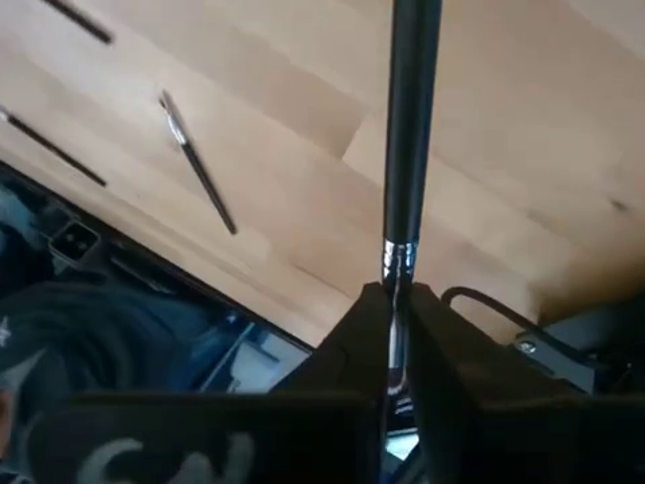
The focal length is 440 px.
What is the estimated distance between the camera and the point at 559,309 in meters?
0.28

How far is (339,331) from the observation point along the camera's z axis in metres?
0.08

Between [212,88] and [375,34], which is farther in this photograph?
[212,88]

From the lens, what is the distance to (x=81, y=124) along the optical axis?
38.5cm

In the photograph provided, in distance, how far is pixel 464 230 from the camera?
0.27 metres

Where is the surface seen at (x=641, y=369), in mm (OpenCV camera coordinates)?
(172, 68, 222)

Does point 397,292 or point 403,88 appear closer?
point 403,88

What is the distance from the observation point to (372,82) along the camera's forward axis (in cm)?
21.8

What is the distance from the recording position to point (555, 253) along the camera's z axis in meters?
0.25

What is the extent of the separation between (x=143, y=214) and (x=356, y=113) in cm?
32.0

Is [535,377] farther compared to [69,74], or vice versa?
[69,74]

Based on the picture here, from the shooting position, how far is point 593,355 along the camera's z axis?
0.24 metres

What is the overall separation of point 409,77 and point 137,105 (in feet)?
0.98

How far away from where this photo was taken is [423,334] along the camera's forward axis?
0.08 metres

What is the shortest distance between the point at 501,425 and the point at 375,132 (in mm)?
207

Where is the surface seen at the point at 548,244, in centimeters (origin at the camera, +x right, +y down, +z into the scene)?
(13.1, 0.1, 24.3)

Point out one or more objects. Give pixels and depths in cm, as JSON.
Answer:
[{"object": "makeup brush", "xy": [405, 135], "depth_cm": 7.9}]
